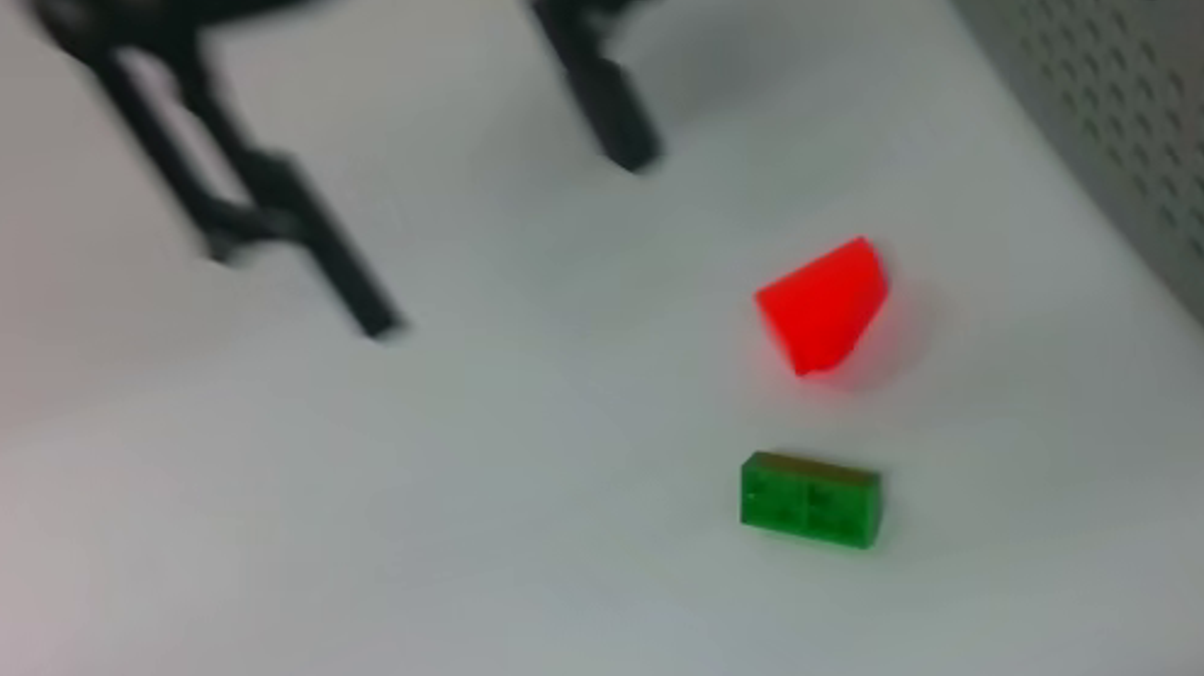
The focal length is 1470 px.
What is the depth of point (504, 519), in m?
0.369
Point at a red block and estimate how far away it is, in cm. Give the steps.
Pixel: (823, 302)
Endpoints: (776, 341), (887, 279)
Span in pixels = sqrt((887 - 776)^2 + (341 - 279)^2) = 127 px
True span: about 3.3 cm
Depth = focal length * true span / span in pixels = 1470 * 3.3 / 127 = 38.2 cm
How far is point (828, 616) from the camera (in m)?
0.335
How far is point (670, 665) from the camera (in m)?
0.338
